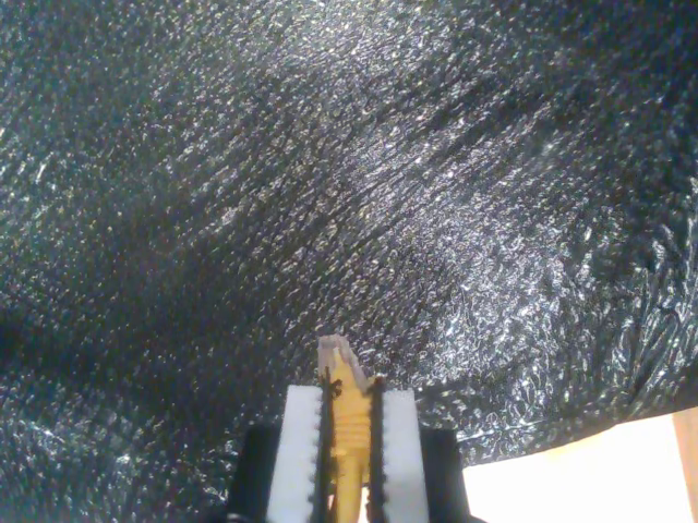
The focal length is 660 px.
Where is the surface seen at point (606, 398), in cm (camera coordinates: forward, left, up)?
(33.5, -12.5, -7.0)

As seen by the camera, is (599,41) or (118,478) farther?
(118,478)

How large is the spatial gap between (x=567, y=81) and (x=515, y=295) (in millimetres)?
106

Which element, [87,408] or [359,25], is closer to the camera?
[359,25]

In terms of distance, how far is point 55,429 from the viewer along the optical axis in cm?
34.2

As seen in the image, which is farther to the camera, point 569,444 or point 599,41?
point 569,444

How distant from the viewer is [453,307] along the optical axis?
330mm

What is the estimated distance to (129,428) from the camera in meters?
0.341

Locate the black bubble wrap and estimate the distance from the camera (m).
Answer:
(328,197), 0.325 m

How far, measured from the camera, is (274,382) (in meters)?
0.335

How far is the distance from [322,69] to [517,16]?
0.095 meters

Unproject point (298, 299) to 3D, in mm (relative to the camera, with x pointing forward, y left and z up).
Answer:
(330, 29, -20)

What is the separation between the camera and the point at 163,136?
1.057ft

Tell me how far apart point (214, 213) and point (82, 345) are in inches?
3.75

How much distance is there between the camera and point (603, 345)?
0.331 m

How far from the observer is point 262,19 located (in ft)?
1.033

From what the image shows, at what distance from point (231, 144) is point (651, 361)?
23.3cm

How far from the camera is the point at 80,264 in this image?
0.330 meters

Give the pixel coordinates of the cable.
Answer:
[347,421]
